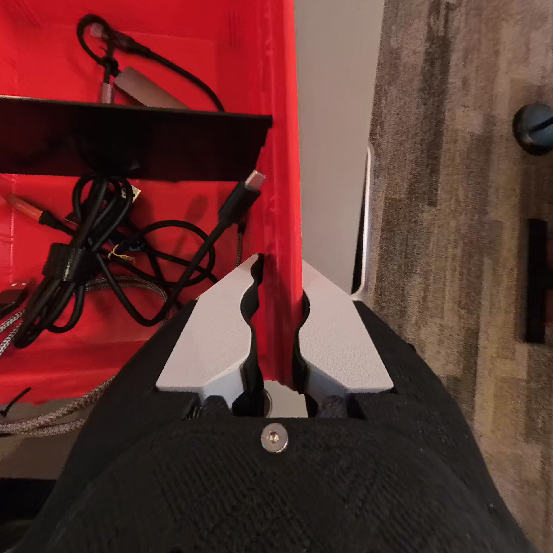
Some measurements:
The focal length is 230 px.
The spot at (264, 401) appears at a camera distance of 19.6 cm.
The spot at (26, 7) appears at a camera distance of 17.4 cm.
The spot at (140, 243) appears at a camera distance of 17.9 cm.
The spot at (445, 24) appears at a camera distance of 108.7 cm.
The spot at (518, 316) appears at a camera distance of 103.9 cm.
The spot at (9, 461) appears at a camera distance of 16.7 cm.
